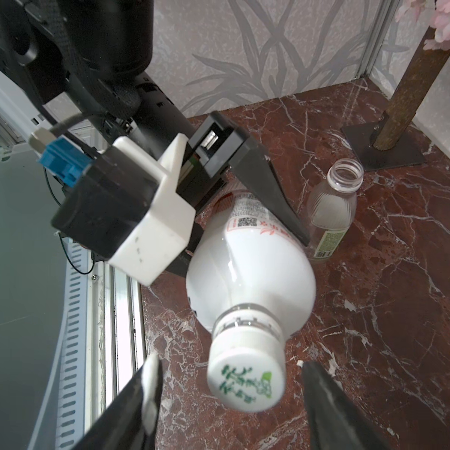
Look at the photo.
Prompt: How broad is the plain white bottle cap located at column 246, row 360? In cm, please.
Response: 2.7 centimetres wide.

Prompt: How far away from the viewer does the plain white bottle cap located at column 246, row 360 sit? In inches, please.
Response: Around 3.5 inches.

